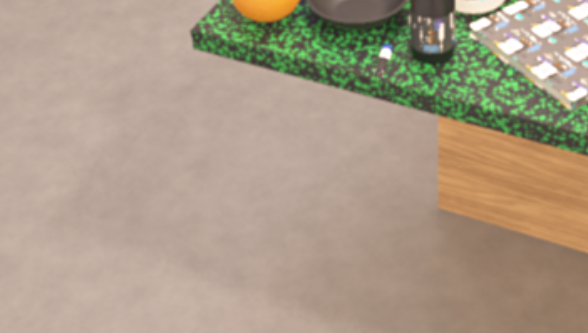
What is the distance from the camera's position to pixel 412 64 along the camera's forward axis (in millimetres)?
1219

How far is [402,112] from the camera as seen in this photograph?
2.615 m

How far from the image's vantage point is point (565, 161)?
2134 mm

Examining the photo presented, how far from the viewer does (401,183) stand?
244.7 cm

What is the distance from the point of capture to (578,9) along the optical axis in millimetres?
1245

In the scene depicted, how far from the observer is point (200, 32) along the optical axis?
4.243ft

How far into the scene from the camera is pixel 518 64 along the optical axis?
119.2 centimetres
